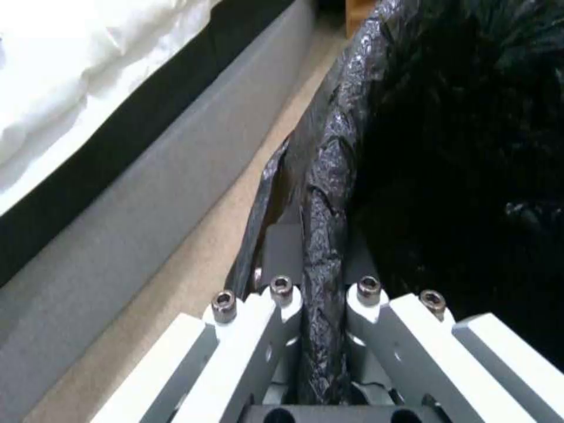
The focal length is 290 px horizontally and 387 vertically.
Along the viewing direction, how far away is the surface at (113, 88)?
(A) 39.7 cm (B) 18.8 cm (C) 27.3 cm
(A) 39.7 cm
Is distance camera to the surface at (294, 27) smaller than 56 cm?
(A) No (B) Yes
(A) No
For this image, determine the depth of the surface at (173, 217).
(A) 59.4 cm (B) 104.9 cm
(A) 59.4 cm
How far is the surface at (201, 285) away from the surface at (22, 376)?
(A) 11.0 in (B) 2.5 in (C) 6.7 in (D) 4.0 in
(A) 11.0 in
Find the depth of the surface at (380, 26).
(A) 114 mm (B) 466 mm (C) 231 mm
(A) 114 mm
